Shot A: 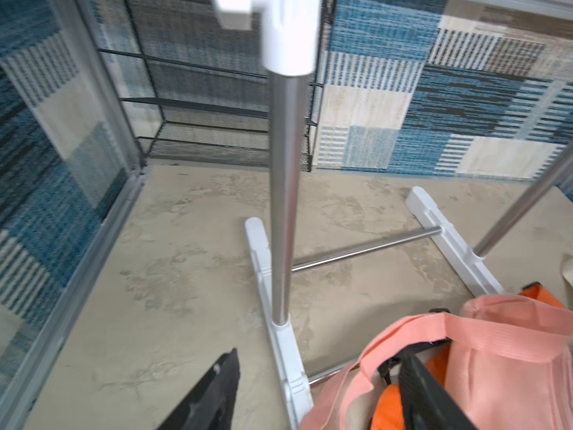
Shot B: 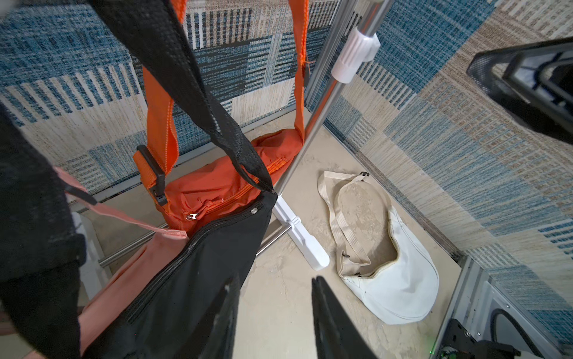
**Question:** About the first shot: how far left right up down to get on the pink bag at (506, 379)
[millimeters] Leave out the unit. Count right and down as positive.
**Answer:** +223, +214

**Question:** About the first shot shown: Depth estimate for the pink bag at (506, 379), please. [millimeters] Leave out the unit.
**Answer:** 316

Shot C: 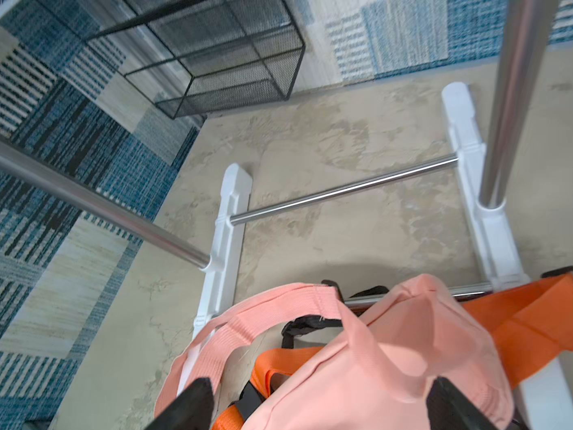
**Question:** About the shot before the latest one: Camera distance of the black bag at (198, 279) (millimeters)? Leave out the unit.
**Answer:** 268

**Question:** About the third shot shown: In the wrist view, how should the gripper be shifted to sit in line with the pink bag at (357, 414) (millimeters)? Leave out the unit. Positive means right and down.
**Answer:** +31, +145

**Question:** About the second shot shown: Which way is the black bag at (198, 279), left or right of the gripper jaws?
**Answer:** left

